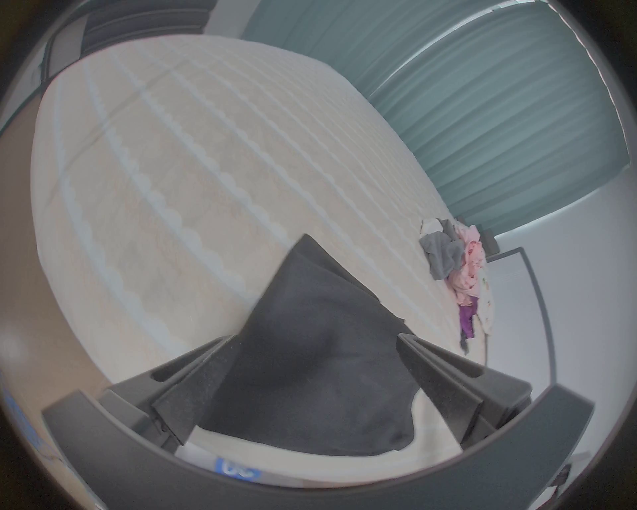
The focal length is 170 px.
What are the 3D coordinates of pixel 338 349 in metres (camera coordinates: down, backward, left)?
(0.102, -0.173, -0.023)

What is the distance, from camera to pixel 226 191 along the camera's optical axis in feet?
0.58

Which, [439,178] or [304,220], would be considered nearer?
[304,220]

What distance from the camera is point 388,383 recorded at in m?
0.19

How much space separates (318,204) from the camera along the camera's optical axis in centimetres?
25.4

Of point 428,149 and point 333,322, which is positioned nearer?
point 333,322

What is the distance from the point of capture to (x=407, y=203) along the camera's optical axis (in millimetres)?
489

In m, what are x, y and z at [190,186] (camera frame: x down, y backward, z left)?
(-0.074, -0.153, 0.136)

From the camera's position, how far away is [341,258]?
0.804ft

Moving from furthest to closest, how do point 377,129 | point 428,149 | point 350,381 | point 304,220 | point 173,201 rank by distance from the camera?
point 428,149, point 377,129, point 304,220, point 350,381, point 173,201

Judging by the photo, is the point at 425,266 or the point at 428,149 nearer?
the point at 425,266

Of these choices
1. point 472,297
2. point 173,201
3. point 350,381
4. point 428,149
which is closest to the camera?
point 173,201

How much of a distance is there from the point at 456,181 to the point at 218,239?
1748 millimetres

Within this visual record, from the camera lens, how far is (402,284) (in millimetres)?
321

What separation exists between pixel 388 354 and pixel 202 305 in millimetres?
232

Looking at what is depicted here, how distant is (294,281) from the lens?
0.18 m

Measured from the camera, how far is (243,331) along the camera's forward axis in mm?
137

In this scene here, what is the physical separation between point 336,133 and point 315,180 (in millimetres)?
216

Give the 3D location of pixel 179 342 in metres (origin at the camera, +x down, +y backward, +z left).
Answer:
(0.073, -0.110, 0.114)

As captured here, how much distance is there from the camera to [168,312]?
11.2cm

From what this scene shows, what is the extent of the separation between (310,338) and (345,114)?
0.65 meters

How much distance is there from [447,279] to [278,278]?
610 millimetres

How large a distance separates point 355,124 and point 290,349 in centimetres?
64.5
